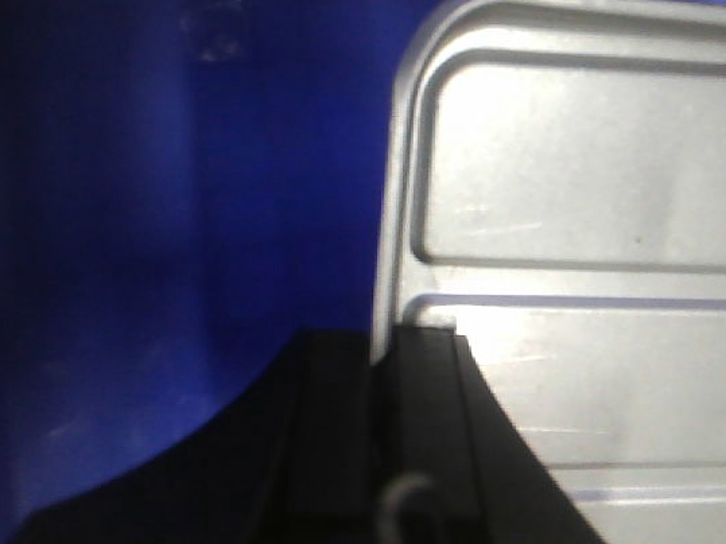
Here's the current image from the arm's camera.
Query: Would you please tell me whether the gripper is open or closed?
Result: It looks closed or nearly closed.
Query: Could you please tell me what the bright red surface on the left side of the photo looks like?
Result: It's deep blue, not red.
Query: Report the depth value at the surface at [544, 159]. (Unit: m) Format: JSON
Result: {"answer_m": 0.123}
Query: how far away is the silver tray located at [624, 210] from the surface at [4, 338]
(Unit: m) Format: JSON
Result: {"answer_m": 0.253}
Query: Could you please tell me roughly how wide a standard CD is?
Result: A standard CD is about 12 cm in diameter.
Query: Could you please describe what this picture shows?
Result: A blurry close-up shows dark gripper fingers at the bottom, over the edge of a silver, ridged tray-like object, with a deep blue surface to the left.
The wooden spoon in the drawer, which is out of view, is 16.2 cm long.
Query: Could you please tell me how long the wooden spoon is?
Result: 16.2 cm
